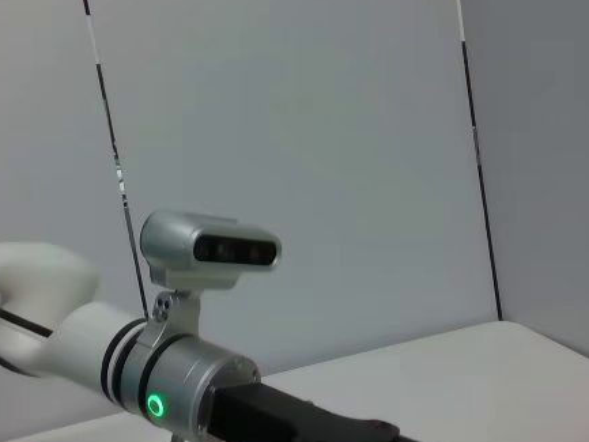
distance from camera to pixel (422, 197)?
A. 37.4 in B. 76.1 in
A
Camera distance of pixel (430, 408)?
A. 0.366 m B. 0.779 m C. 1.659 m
B
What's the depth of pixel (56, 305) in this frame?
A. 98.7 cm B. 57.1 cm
B
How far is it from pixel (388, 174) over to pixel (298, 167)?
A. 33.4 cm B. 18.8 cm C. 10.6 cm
C
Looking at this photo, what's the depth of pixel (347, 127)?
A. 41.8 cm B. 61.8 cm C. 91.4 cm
C
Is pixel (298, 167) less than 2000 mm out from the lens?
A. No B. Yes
B
